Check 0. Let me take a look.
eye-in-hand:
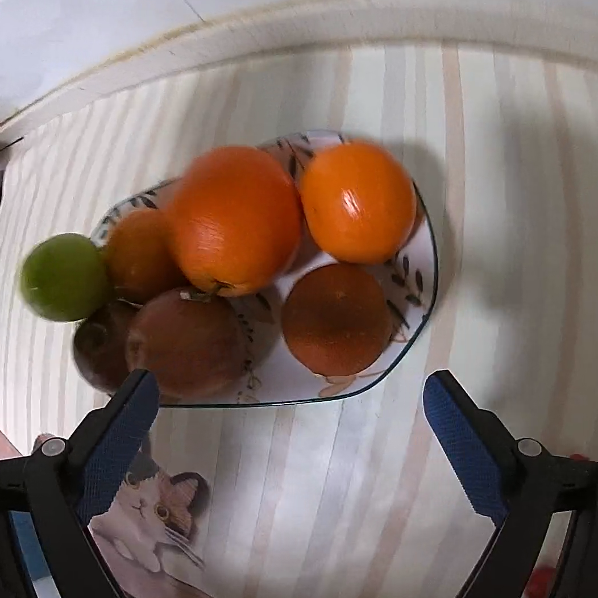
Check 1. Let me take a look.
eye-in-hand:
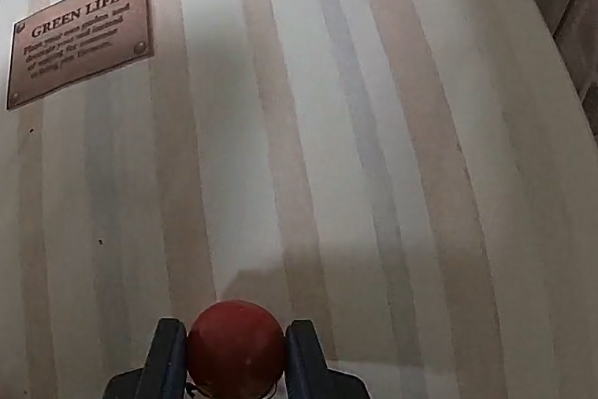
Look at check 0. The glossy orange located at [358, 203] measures 2.1 inches across.
